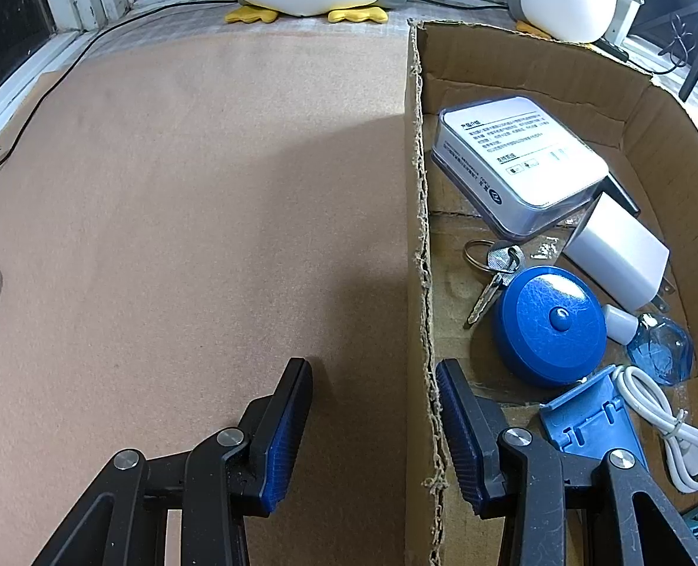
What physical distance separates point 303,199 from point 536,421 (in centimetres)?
14.0

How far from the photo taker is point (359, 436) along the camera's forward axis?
12.1cm

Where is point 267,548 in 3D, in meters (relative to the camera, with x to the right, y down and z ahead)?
(-0.030, 0.094, 0.101)

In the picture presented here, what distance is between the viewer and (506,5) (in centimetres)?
31.7

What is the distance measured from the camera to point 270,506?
0.069 meters

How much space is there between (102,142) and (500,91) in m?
0.263

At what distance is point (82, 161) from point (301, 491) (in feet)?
0.786

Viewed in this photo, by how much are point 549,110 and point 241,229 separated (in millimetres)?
190

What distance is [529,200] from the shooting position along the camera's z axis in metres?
0.128

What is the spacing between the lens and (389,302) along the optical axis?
0.472 ft

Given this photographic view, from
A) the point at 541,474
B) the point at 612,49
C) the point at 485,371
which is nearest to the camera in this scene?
the point at 541,474

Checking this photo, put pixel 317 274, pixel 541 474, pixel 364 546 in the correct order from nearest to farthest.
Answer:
pixel 541 474, pixel 364 546, pixel 317 274

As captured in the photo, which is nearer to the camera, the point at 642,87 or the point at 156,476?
the point at 156,476

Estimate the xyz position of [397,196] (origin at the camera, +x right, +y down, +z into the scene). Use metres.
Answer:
(0.023, -0.041, 0.168)

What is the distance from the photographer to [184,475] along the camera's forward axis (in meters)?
0.071

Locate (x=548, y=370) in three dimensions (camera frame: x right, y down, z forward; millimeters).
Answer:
(70, 32, 112)

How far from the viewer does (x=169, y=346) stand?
13.5 centimetres

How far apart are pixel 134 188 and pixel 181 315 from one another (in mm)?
90

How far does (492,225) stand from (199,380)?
139mm

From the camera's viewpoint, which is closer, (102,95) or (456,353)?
(456,353)

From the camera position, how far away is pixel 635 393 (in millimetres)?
103

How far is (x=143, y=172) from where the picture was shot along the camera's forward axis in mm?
179

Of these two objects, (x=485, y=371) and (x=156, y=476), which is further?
(x=485, y=371)
